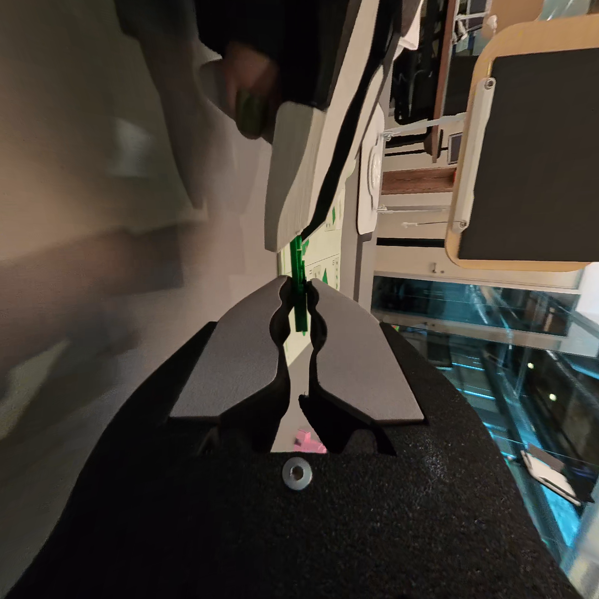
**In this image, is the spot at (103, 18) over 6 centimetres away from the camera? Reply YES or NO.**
YES.

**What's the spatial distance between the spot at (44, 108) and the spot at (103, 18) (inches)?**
Approx. 1.8 inches.

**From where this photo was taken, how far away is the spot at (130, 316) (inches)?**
Approx. 4.7 inches.

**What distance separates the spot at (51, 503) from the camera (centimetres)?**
Approx. 10.1 centimetres.

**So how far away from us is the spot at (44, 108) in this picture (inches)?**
Approx. 3.4 inches.

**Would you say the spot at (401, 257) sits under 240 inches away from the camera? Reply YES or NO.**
YES.

